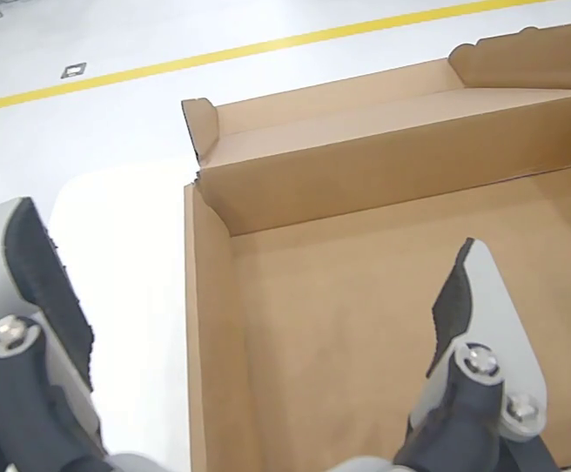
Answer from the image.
Weighing the spot at (348, 215) against the spot at (298, 107) for camera distance, the nearer is the spot at (348, 215).
Weighing the spot at (292, 67) against the spot at (319, 291) for camera distance, the nearer is the spot at (319, 291).
Weighing the spot at (482, 419) against the spot at (202, 39) for camera distance, the nearer is the spot at (482, 419).
